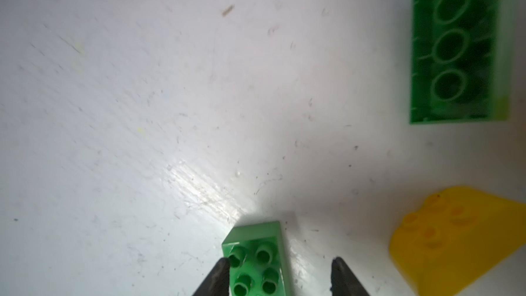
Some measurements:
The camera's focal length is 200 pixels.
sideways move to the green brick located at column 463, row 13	right: 7.6 cm
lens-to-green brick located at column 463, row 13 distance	8.3 cm
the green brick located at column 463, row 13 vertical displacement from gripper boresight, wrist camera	up: 10.1 cm
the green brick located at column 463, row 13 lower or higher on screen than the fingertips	higher
